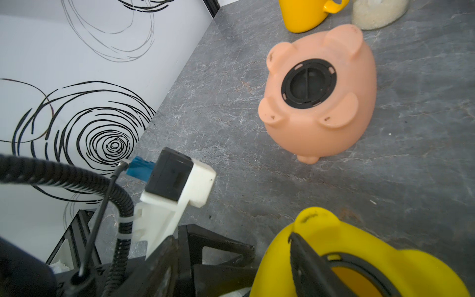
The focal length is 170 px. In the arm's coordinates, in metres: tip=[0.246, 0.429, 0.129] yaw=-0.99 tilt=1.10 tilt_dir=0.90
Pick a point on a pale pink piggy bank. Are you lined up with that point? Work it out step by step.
Pale pink piggy bank: at (317, 104)
Going straight down, the gripper lands at: (266, 247)
Gap right in the image ≈ 0.063 m
Gap up in the image ≈ 0.094 m
Image right, in the arm's axes = (cos(yaw), sin(yaw)) = (cos(-0.99), sin(-0.99)) = (0.549, -0.836)
Image up, in the arm's axes = (-sin(yaw), cos(yaw)) = (0.836, 0.549)
Move = gap right × image right + gap up × image up = 0.063 × (0.549, -0.836) + 0.094 × (0.836, 0.549) = (0.113, -0.001) m
Goal = tip + move = (0.246, 0.429) + (0.113, -0.001) = (0.359, 0.428) m
Distance to move = √(0.113² + (-0.001)²) = 0.113 m
Lined up (within 0.02 m)? 0.113 ≥ 0.02, so no
